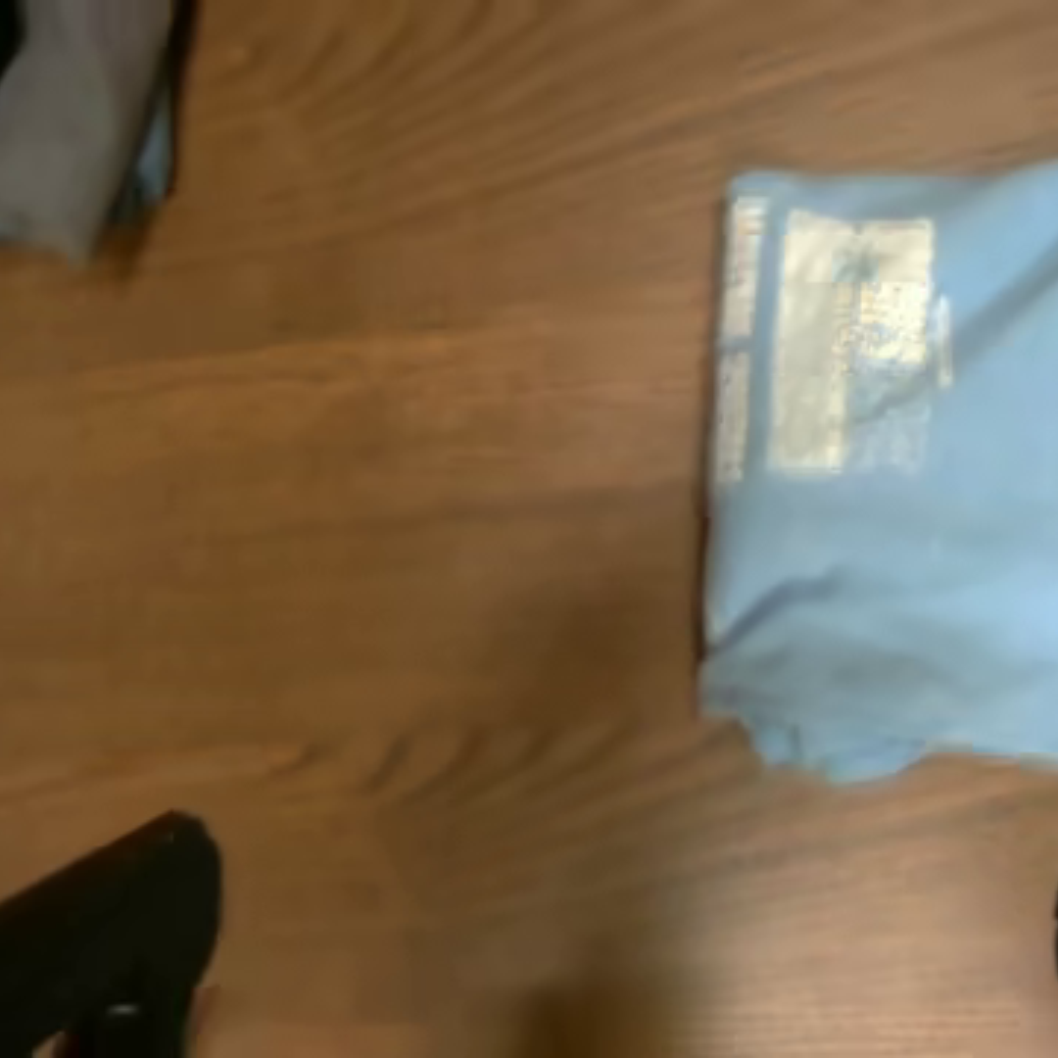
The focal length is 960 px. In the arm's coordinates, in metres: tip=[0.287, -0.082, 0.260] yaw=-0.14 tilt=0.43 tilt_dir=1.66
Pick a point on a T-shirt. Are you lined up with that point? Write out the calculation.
T-shirt: at (1056, 504)
Going straight down, the gripper lands at: (717, 600)
Offset right in the picture ≈ 0.115 m
Offset up in the picture ≈ 0.035 m
Picture right, in the arm's axes = (cos(yaw), sin(yaw)) = (cos(-0.14), sin(-0.14)) = (0.990, -0.140)
Picture up, in the arm's axes = (-sin(yaw), cos(yaw)) = (0.140, 0.990)
Move = offset right × picture right + offset up × picture up = 0.115 × (0.990, -0.140) + 0.035 × (0.140, 0.990) = (0.119, 0.019) m
Target = tip + move = (0.287, -0.082) + (0.119, 0.019) = (0.406, -0.063) m
Length of the move = √(0.119² + 0.019²) = 0.121 m
Lined up (within 0.02 m)? 0.121 ≥ 0.02, so no
